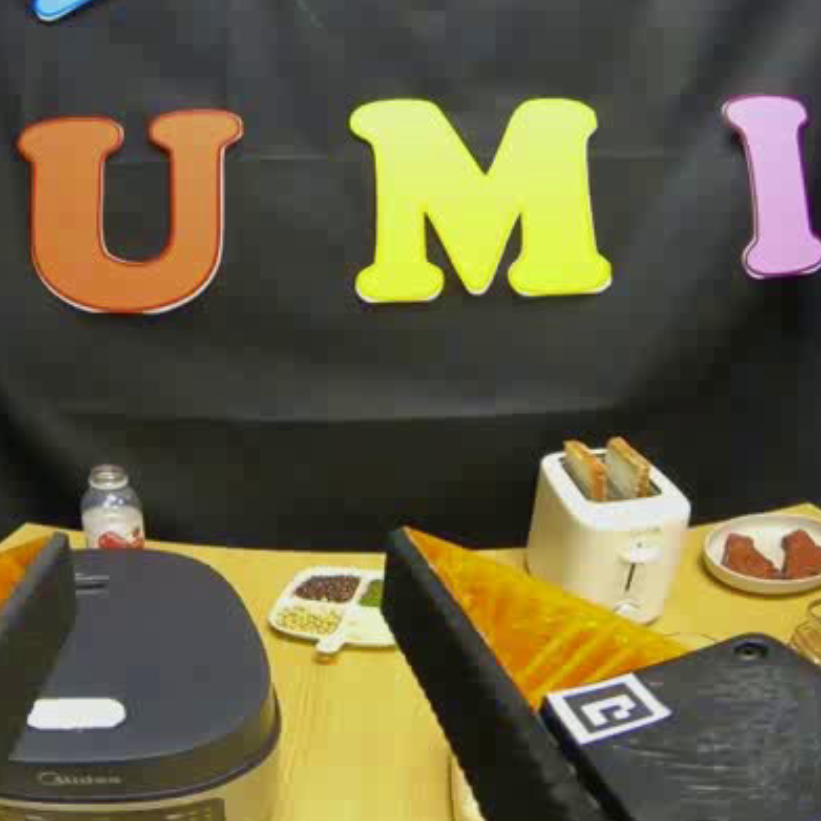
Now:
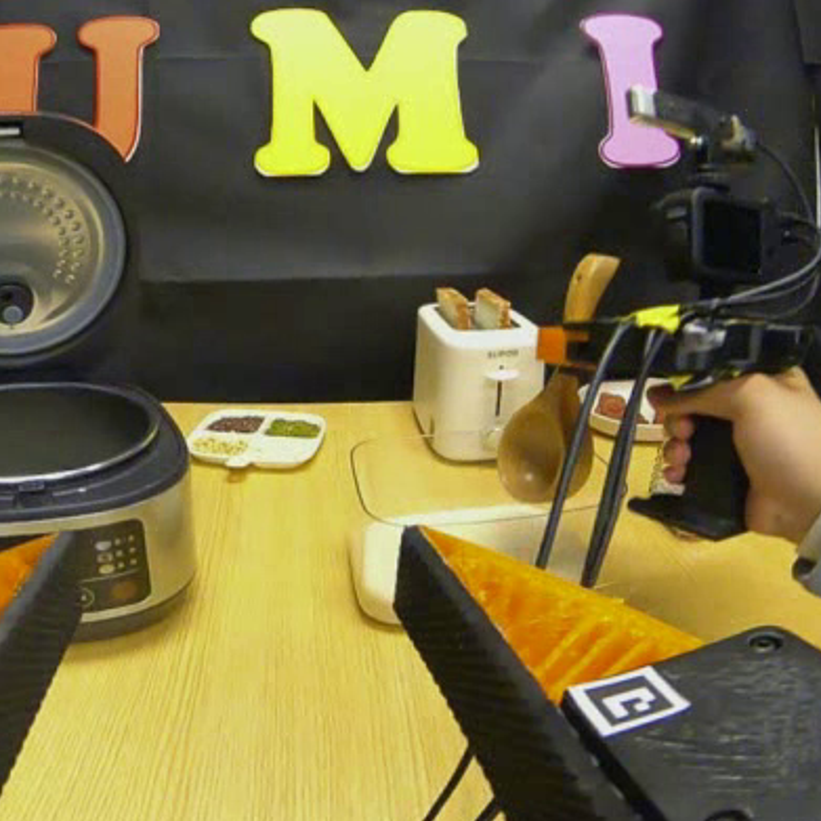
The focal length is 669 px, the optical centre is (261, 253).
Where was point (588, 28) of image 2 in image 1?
[730, 113]
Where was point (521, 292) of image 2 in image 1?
[657, 434]
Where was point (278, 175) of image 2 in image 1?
[384, 301]
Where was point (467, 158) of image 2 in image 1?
[598, 276]
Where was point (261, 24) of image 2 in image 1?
[361, 118]
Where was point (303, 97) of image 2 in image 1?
[412, 207]
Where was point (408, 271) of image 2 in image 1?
[531, 410]
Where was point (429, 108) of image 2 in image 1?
[556, 216]
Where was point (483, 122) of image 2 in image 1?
[617, 232]
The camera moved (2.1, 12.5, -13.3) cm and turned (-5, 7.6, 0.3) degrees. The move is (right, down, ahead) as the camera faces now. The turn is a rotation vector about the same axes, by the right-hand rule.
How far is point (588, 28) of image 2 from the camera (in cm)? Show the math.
Match in image 1: (730, 113)
Lens distortion: too large to triangulate
Depth by eye ≈ 97.4 cm
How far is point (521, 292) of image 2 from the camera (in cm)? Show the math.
Match in image 1: (657, 434)
Lens distortion: too large to triangulate
Depth by eye ≈ 100.6 cm
